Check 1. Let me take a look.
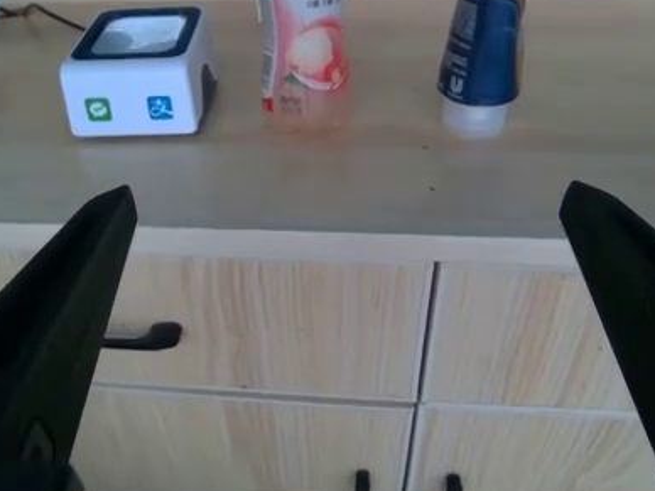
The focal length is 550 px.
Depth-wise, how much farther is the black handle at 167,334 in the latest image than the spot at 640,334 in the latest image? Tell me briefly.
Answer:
It's 25.7cm farther away.
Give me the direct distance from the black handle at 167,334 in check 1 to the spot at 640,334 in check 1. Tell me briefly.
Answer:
My estimate is 30.3cm.
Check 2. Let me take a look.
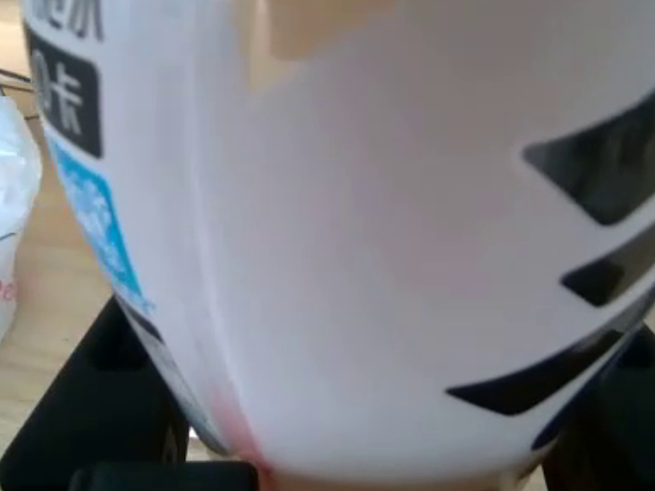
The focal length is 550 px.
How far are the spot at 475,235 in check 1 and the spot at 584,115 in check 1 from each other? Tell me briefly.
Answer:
Roughly 18.9cm.
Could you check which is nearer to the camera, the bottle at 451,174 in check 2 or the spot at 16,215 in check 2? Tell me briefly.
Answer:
The bottle at 451,174 in check 2 is nearer.
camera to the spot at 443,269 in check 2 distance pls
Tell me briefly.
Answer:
Estimated at 5.4cm.
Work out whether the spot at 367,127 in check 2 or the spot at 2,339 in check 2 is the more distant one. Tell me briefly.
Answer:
Looks like the spot at 2,339 in check 2.
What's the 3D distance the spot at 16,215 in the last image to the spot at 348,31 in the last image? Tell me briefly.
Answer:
Roughly 31.7cm in a straight line.
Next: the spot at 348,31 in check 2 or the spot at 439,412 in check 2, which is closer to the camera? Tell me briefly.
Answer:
The spot at 348,31 in check 2, by the look of it.
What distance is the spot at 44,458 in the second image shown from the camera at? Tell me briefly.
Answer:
Roughly 6.9cm.
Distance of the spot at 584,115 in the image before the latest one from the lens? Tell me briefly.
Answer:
The camera is 41.6cm from the spot at 584,115 in the image before the latest one.
